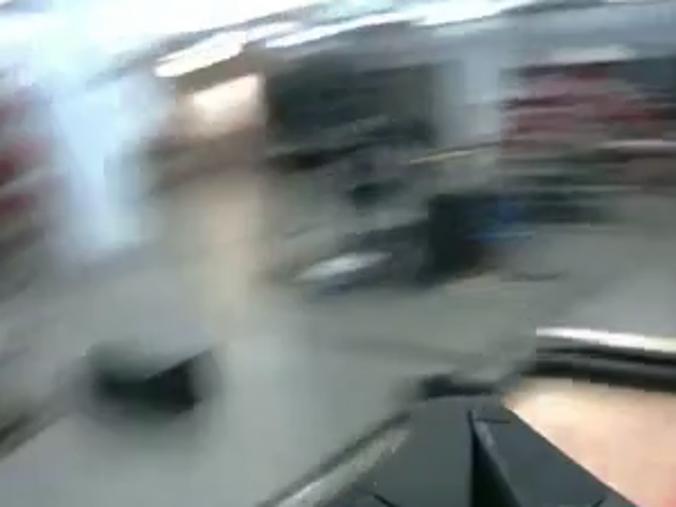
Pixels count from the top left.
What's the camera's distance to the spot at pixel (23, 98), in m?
Approximately 4.369m.
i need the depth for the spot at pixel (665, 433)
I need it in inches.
23.9in, roughly.
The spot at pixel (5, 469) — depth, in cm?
Close to 260.9cm.
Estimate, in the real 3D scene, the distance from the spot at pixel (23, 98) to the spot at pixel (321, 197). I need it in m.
Just about 1.787m.
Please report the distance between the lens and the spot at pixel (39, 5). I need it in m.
4.308m, roughly.
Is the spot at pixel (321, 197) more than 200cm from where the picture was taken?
yes
